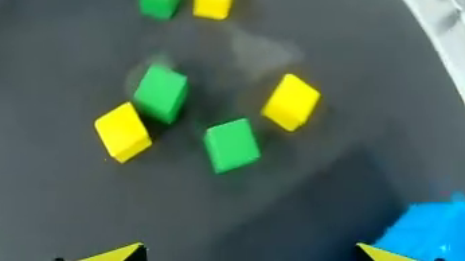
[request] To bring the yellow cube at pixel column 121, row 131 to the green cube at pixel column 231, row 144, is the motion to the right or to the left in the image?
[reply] right
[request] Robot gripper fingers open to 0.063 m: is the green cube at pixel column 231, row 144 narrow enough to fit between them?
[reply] yes
